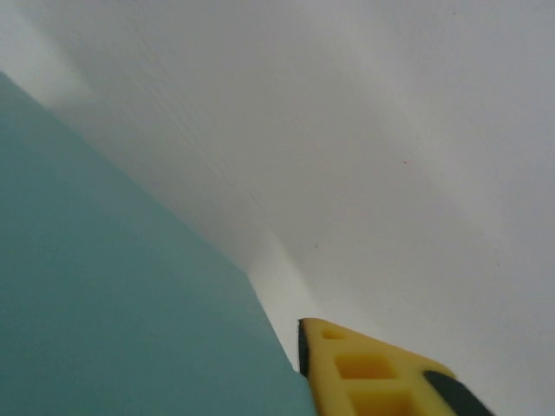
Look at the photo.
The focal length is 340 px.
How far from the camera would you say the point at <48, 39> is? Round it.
7 inches.

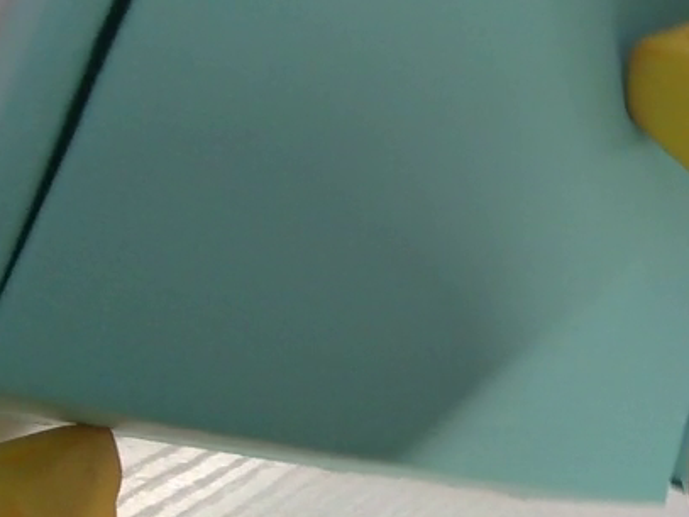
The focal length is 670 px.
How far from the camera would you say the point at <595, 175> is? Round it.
4 inches.

